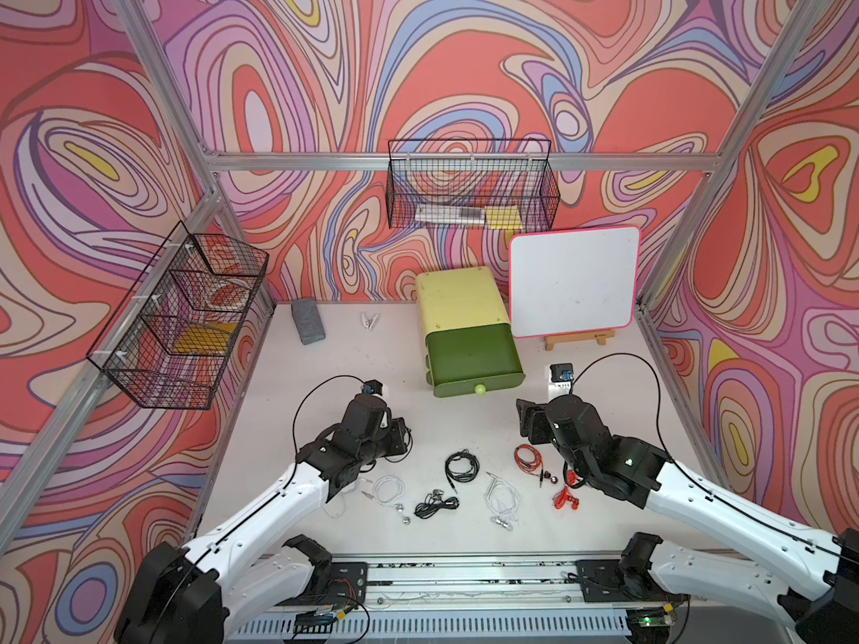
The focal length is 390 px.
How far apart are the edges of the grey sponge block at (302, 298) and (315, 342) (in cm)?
15.8
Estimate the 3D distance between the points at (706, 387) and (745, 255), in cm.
33.3
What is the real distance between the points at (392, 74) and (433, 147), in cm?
16.7
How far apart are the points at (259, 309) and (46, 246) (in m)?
0.657
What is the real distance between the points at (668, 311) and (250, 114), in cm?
118.6
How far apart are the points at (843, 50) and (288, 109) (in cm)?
100.9
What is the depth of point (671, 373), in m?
1.112
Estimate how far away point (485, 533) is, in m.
0.816
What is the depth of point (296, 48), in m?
0.761
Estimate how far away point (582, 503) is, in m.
0.850
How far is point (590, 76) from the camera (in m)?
0.806
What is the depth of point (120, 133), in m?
0.689
